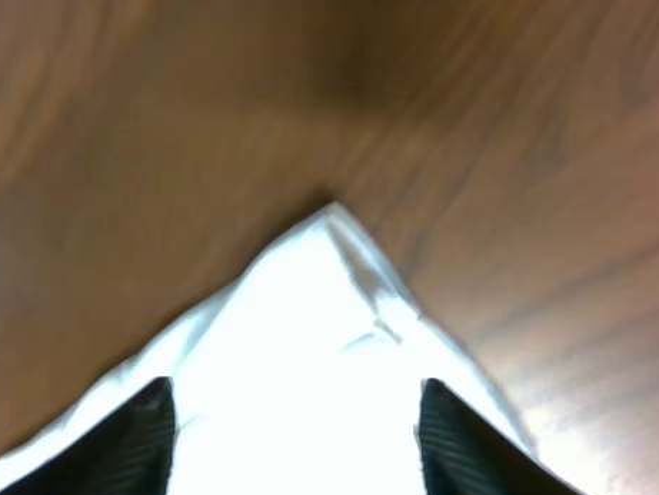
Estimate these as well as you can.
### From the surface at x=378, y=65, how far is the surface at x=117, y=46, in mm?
Approximately 129 mm.

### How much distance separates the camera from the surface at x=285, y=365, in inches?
Approximately 8.9 in.

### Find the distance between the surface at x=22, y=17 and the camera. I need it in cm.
Approximately 23.0 cm.

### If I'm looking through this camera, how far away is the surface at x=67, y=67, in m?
Approximately 0.229 m.

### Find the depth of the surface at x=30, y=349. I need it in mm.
Approximately 261 mm.

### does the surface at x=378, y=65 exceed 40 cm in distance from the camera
No.

